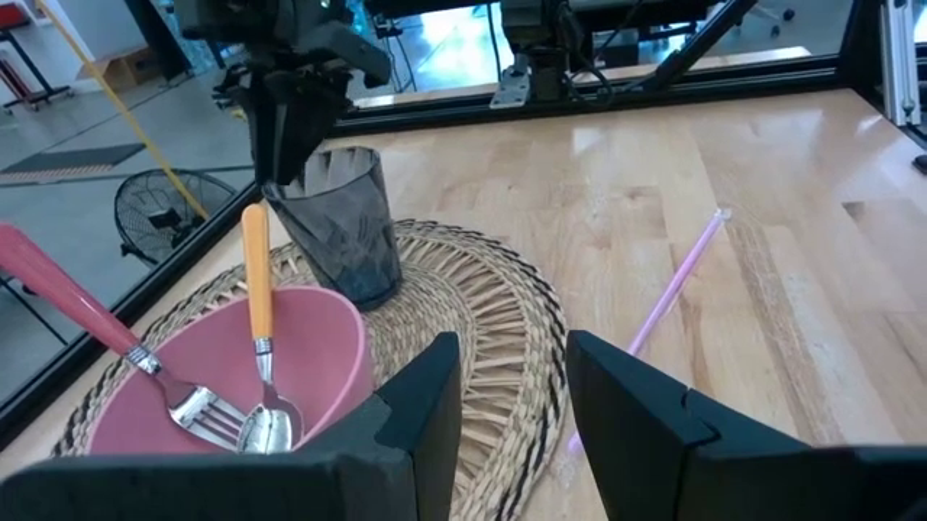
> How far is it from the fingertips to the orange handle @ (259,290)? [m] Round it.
about 0.24m
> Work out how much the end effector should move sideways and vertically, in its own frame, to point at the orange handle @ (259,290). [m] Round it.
left 0.14m / down 0.06m
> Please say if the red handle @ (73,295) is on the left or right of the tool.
left
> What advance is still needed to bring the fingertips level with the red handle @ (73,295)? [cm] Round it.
about 14cm
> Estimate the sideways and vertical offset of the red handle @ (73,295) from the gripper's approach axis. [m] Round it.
left 0.23m / down 0.05m
